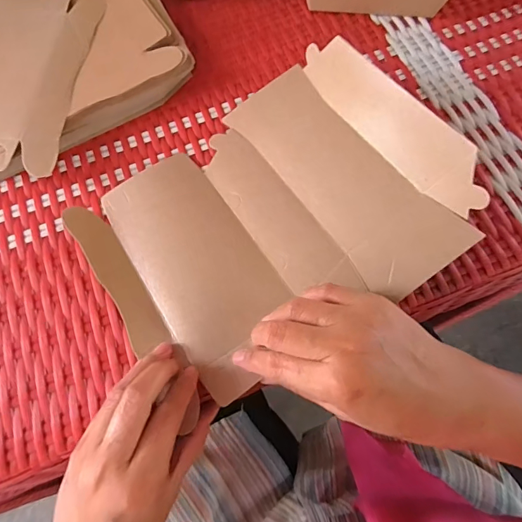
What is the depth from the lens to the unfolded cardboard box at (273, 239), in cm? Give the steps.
Opposite edges: (130, 346), (455, 129)
Real size parallel to the image plane ≈ 28.3 cm
Size in pixels = √((455 - 130)² + (346 - 129)²) = 391 px
Focal length ≈ 420 px
Depth = focal length · real size / size in pixels = 420 · 28.3 / 391 = 30.4 cm
